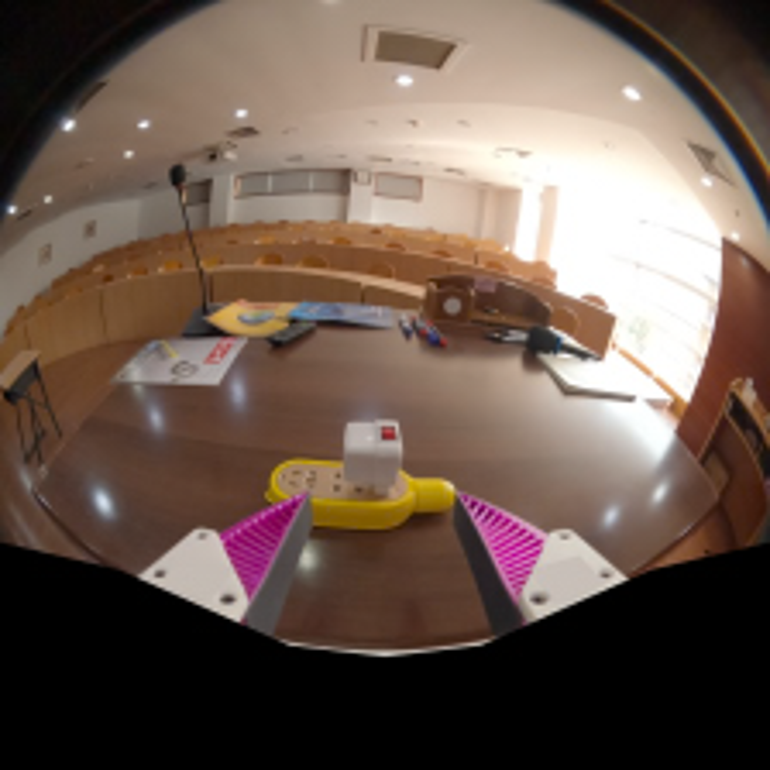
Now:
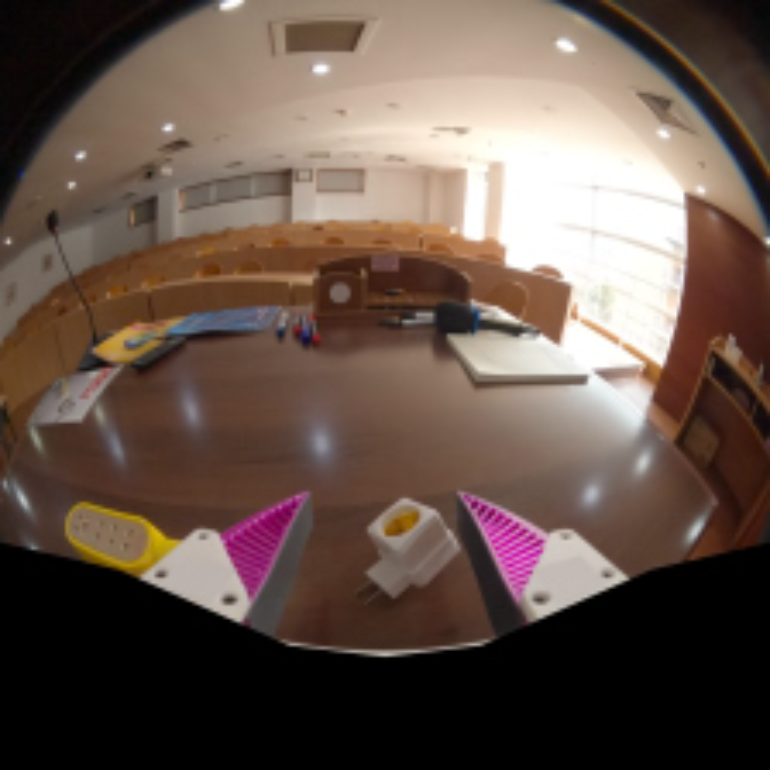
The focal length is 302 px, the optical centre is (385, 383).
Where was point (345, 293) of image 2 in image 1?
[456, 307]
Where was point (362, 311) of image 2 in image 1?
[468, 323]
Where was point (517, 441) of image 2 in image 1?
[598, 432]
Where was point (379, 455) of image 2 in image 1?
[523, 430]
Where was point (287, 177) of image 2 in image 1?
[345, 176]
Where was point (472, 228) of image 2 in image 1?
[524, 248]
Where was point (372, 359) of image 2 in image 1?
[491, 365]
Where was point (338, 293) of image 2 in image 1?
[451, 306]
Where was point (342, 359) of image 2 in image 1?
[468, 361]
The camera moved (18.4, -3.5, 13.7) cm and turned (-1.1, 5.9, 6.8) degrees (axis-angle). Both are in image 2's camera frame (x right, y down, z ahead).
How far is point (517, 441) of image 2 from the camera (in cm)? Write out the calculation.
Same point in image 1: (598, 432)
Lens distortion: too large to triangulate
Estimated depth ~ 33.9 cm
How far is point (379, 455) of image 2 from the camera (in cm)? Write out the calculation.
Same point in image 1: (523, 430)
Lens distortion: too large to triangulate
Estimated depth ~ 31.7 cm
